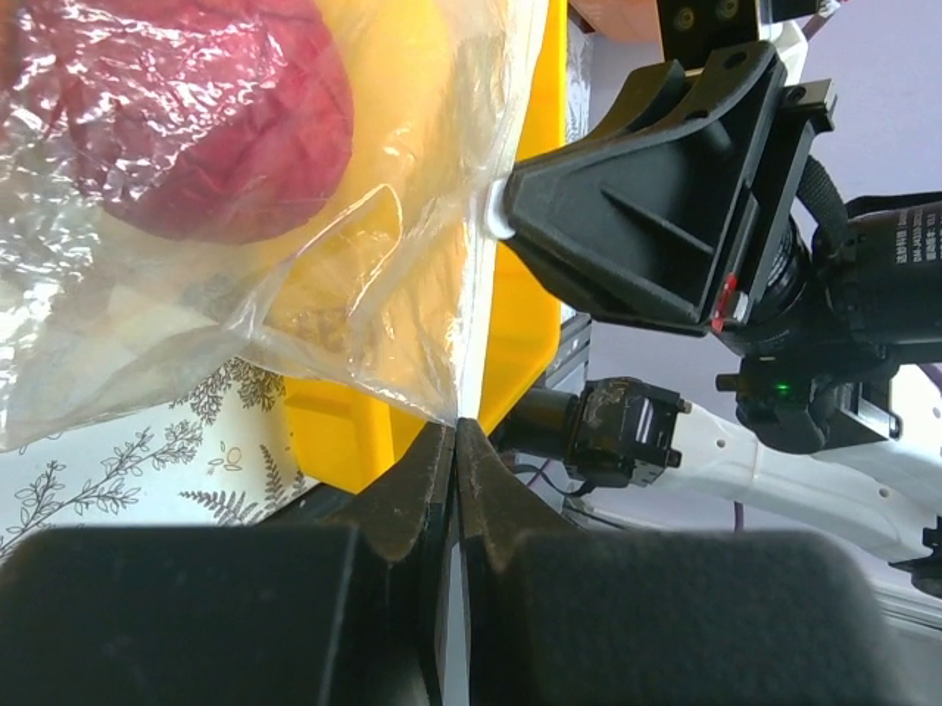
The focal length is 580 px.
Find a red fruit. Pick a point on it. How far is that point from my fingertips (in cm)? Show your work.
Where the fingertips would meet: pixel (454, 428), depth: about 14.9 cm
Red fruit: pixel (197, 116), depth: about 16.4 cm
Forward = object depth - fingertip depth = 16.4 - 14.9 = 1.5 cm
Right of the fingertips: about -7.4 cm
Down from the fingertips: about -8.7 cm
Straight-line distance = sqrt(forward^2 + right^2 + down^2) = sqrt(1.5^2 + (-7.4)^2 + (-8.7)^2) = 11.5 cm
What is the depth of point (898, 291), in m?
0.22
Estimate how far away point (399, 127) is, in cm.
16.2
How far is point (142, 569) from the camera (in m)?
0.03
